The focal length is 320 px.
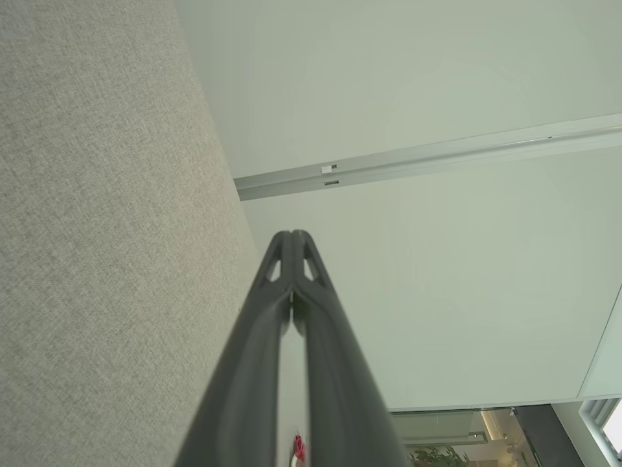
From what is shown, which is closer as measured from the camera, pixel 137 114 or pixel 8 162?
pixel 8 162

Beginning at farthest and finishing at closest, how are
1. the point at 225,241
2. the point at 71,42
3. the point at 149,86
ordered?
the point at 225,241 > the point at 149,86 > the point at 71,42

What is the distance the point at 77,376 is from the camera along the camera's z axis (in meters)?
0.144

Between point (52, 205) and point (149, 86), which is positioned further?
point (149, 86)

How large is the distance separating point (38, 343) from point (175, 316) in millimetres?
106

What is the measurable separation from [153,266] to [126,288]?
0.032 metres

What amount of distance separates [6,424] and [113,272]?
8.3 cm

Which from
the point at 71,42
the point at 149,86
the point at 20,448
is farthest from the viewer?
the point at 149,86

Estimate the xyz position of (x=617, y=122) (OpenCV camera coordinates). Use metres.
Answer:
(0.623, -0.225, 0.659)

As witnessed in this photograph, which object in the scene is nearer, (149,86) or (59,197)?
(59,197)

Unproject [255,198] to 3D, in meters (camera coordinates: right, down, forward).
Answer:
(-0.130, -0.083, 0.742)

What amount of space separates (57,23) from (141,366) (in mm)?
203

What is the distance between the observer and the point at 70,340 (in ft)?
0.467

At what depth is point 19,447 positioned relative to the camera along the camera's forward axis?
11.4cm

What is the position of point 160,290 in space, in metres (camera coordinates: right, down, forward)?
(-0.106, 0.040, 0.216)

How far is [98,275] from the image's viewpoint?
163 mm

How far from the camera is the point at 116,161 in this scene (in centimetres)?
18.6

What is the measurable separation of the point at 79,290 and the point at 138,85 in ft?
0.514

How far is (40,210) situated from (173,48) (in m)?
0.220

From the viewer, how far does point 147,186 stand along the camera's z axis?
0.215 metres

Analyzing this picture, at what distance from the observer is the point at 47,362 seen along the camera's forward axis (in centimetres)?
13.0

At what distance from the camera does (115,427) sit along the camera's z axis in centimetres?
16.3

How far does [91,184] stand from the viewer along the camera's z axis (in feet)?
0.536
